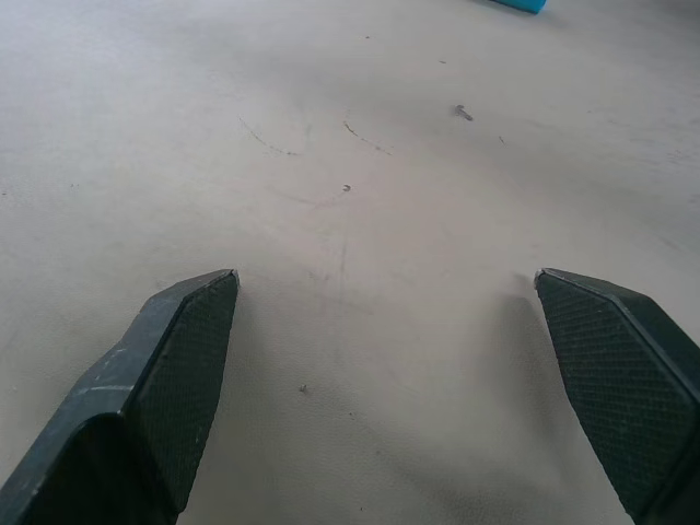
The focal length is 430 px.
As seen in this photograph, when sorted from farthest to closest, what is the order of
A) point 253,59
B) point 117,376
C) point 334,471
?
point 253,59, point 334,471, point 117,376

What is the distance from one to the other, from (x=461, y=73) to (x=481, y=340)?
0.106 m

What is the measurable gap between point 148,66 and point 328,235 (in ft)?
0.307

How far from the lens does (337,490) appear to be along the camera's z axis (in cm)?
8.1

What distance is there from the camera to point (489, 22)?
0.178 meters

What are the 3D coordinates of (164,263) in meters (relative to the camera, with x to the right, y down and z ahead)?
(-0.045, 0.000, 0.105)

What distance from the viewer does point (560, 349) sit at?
9.3 cm

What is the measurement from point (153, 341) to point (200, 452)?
0.026 m

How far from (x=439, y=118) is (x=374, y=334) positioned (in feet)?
0.267

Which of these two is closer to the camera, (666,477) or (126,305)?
(666,477)

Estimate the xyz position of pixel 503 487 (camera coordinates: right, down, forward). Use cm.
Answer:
(2.9, 4.3, 8.2)

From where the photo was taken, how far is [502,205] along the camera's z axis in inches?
4.86

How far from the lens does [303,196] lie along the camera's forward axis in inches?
4.69

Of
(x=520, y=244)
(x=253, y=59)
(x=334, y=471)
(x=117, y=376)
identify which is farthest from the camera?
(x=253, y=59)

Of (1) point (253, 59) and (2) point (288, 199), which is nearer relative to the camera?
(2) point (288, 199)

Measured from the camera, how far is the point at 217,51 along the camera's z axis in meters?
0.153

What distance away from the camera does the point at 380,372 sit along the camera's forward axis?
94 mm

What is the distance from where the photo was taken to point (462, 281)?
0.108 m

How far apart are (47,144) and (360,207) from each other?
0.092 m

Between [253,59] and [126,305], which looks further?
[253,59]

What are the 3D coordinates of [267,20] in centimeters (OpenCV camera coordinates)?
(-3.2, -9.6, 16.7)

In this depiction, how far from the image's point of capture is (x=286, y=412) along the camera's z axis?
3.41 inches
